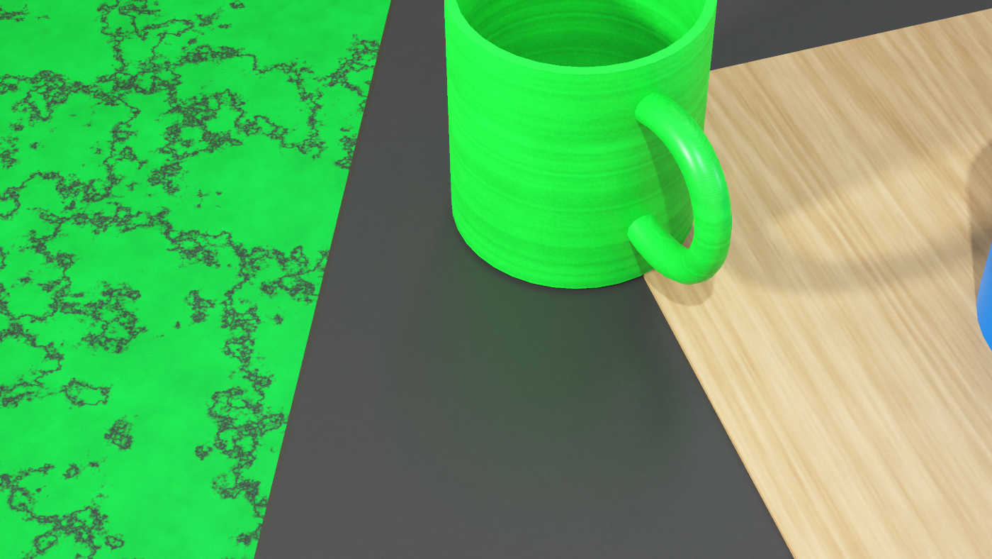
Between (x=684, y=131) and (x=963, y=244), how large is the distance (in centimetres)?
11.8

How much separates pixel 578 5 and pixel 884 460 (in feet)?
0.536

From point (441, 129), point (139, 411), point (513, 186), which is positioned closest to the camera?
point (513, 186)

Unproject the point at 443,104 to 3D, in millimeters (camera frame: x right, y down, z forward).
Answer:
(-17, -57, 568)

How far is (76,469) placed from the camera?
1633 mm

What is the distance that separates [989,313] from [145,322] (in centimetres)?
136.5

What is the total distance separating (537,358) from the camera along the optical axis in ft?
1.612

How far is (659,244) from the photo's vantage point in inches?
19.16

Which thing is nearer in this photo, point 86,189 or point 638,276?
point 638,276

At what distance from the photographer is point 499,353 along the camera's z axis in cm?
49.3

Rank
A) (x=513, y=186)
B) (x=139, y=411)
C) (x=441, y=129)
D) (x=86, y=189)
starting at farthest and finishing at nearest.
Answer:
(x=86, y=189), (x=139, y=411), (x=441, y=129), (x=513, y=186)

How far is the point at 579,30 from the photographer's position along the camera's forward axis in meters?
0.530

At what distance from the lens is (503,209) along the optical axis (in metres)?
0.495

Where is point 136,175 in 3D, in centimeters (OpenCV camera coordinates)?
(-39.4, -11.4, 191.2)

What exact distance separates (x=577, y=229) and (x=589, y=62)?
0.071 metres

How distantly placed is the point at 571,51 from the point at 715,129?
5.6 cm

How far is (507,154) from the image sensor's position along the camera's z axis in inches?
18.82

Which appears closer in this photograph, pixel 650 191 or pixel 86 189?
pixel 650 191

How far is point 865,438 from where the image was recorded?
0.469 meters

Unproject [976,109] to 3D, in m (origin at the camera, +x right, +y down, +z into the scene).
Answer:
(0.155, -0.055, 0.562)

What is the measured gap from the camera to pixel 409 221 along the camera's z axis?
53.0cm

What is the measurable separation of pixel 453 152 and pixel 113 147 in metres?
1.500

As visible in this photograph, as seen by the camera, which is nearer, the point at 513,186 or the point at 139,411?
the point at 513,186
